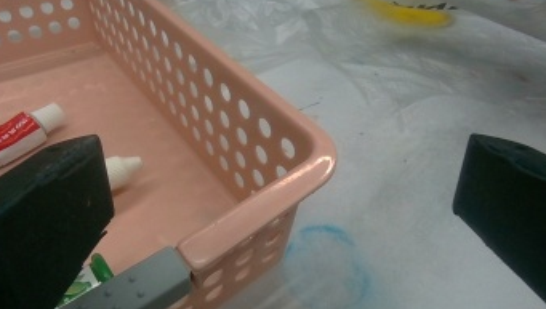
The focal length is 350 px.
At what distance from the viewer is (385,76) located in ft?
1.015

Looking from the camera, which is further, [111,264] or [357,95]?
[357,95]

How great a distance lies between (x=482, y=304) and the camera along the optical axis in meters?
0.172

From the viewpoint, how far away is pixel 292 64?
31.2 centimetres

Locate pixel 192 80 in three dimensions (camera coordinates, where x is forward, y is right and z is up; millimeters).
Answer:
(186, -43, 39)

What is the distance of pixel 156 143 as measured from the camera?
23.0cm

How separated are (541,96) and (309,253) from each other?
0.868ft

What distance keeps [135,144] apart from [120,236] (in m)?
0.069

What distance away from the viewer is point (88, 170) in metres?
0.074

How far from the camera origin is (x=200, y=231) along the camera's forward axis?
0.314 feet

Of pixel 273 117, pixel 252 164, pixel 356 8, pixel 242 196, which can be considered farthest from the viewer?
pixel 356 8

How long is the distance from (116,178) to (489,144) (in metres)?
0.173

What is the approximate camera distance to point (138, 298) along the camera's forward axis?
8.2cm

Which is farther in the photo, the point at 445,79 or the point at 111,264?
the point at 445,79

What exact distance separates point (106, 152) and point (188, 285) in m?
0.160

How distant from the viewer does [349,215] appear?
0.670 feet

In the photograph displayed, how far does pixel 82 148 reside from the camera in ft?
0.242

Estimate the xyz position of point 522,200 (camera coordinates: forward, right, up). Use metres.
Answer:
(0.068, 0.049, -0.009)

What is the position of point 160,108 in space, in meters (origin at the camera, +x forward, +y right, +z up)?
(0.243, -0.079, 0.032)

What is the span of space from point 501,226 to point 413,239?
13.0cm

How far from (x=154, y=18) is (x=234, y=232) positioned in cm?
15.0

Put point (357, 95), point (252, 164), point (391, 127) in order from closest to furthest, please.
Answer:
point (252, 164) < point (391, 127) < point (357, 95)

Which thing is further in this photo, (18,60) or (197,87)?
(18,60)
